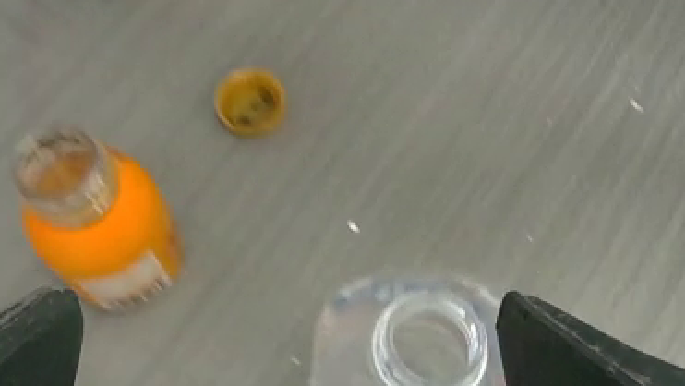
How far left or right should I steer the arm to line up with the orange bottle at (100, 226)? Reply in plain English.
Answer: The lateral move that lines the hand up with the orange bottle at (100, 226) is 8.3 centimeters to the left.
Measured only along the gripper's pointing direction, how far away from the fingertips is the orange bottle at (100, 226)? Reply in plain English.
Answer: Along where the gripper points, the separation between its tips and the orange bottle at (100, 226) is 11.4 centimeters.
